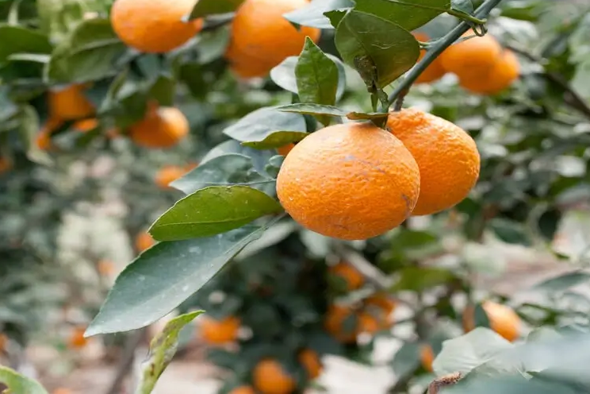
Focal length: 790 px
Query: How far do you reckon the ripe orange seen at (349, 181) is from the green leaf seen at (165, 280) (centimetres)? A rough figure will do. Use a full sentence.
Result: The real-world distance between the ripe orange seen at (349, 181) and the green leaf seen at (165, 280) is approximately 10 cm.
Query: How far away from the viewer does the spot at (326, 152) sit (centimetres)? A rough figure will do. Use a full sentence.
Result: The spot at (326, 152) appears at a camera distance of 34 cm.
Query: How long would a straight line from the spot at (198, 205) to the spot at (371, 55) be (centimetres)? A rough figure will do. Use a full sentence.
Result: The spot at (198, 205) and the spot at (371, 55) are 10 cm apart.
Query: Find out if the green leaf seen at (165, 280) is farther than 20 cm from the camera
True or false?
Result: True
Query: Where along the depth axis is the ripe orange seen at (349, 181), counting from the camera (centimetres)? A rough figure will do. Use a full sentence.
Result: From the look of it, the ripe orange seen at (349, 181) is 34 cm from the camera.
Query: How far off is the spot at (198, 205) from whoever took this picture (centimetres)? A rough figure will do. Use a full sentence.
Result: The z-distance from the camera to the spot at (198, 205) is 36 cm.
